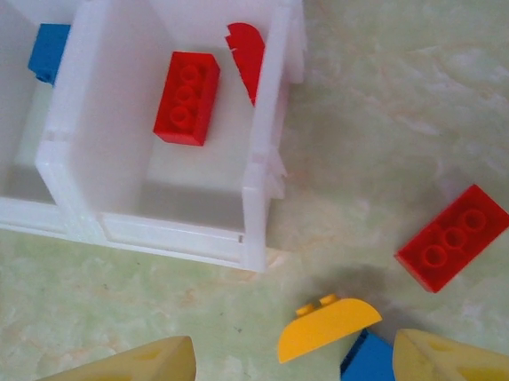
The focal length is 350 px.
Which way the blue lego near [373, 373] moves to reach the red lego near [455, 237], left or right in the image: right.
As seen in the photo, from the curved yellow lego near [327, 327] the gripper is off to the left.
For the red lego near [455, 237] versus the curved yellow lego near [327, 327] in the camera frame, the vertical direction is up.
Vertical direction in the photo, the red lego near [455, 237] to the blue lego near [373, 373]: down.
